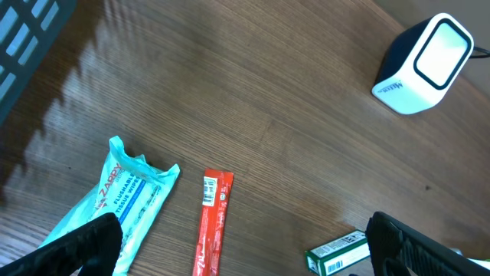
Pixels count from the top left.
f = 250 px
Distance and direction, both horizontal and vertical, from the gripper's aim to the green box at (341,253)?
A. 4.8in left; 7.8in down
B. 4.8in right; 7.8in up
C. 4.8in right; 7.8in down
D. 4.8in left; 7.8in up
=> C.
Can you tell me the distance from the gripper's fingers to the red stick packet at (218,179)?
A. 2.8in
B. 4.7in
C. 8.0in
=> C.
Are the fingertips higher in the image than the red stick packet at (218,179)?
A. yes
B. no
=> B.
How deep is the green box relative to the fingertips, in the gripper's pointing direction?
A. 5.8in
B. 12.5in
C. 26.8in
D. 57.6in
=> A.
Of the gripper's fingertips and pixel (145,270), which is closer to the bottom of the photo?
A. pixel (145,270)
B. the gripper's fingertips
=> A.
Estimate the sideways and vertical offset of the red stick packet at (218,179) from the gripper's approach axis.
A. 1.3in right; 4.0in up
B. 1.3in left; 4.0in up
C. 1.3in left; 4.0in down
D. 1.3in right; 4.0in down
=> C.
